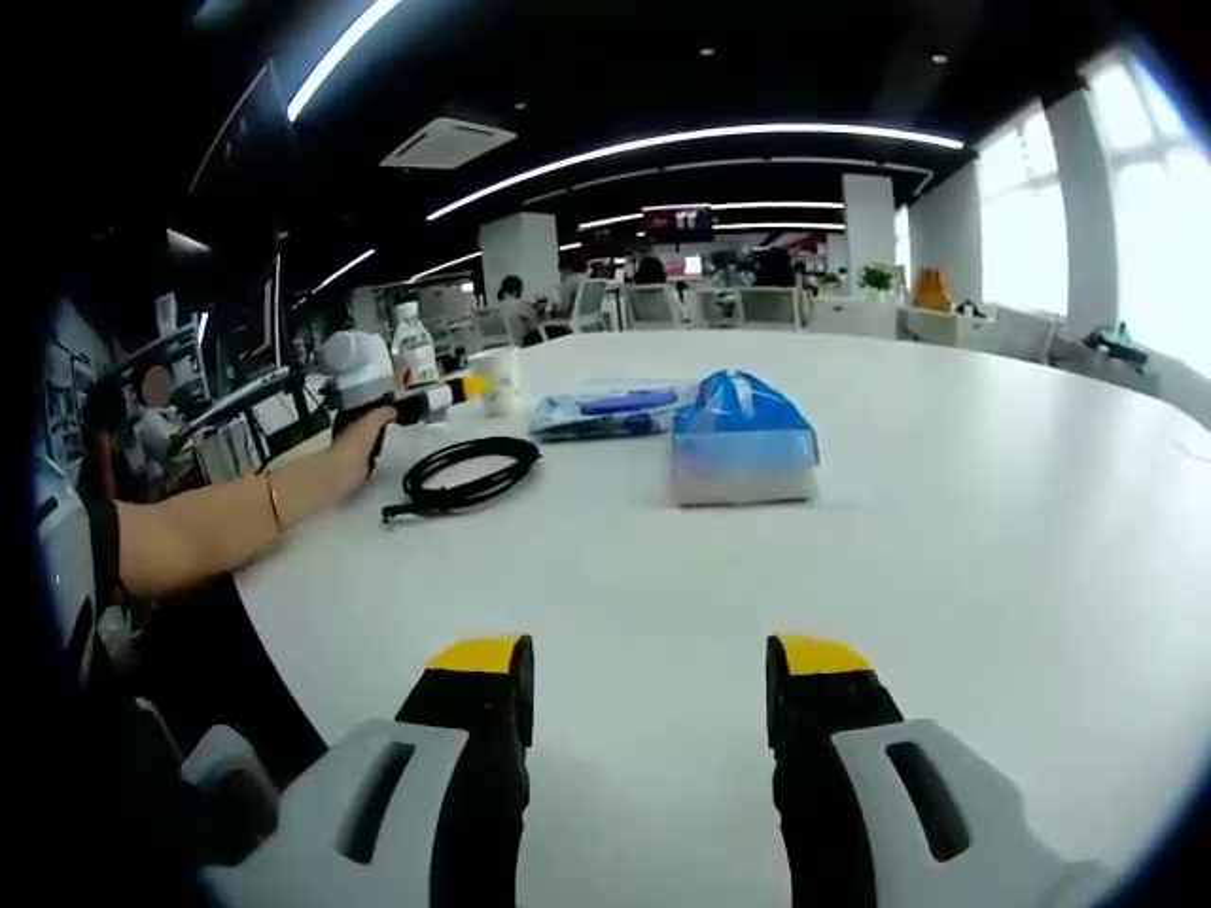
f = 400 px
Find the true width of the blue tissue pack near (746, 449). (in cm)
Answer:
10.1
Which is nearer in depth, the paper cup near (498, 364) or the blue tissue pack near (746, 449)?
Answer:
blue tissue pack
